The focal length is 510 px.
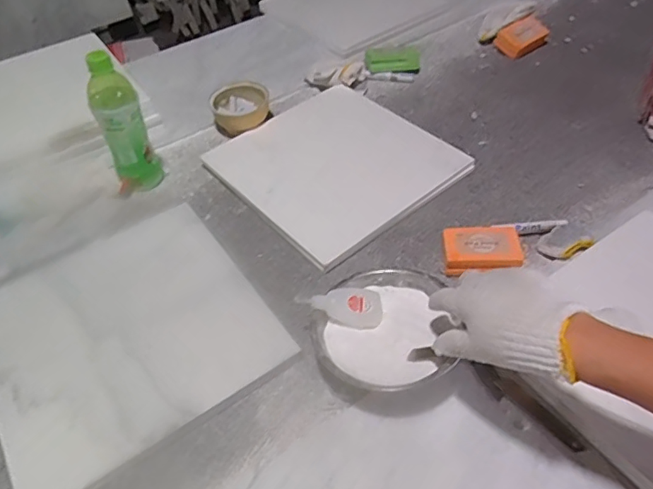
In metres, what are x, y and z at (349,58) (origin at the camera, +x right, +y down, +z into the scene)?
(0.044, -0.358, 0.975)

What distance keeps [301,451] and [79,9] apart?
8.122 feet

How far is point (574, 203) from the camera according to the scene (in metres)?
0.72

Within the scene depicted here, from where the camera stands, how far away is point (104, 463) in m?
0.49

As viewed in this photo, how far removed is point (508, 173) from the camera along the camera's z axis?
76.7 centimetres

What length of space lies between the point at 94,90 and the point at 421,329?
0.52m

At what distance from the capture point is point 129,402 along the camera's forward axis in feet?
1.74

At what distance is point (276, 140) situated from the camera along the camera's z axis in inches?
31.85

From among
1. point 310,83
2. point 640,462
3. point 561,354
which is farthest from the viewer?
point 310,83

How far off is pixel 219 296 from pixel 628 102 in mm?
738

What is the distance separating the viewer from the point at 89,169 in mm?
749

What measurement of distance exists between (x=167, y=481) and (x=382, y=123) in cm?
60.4

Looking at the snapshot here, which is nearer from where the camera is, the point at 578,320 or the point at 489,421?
the point at 578,320

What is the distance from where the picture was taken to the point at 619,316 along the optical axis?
0.54 m

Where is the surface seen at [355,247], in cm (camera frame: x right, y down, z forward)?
(3.8, 0.5, 67.0)

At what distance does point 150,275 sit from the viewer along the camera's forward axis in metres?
0.62

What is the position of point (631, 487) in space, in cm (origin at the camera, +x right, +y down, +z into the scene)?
(27.9, 22.3, 46.8)

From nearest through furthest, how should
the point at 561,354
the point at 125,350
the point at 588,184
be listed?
the point at 561,354 < the point at 125,350 < the point at 588,184

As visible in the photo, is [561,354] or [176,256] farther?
[176,256]

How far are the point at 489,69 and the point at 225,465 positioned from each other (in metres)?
0.83

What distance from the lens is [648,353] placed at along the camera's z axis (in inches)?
14.58

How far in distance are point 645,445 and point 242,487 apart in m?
0.38

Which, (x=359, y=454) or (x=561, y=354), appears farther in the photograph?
(x=359, y=454)
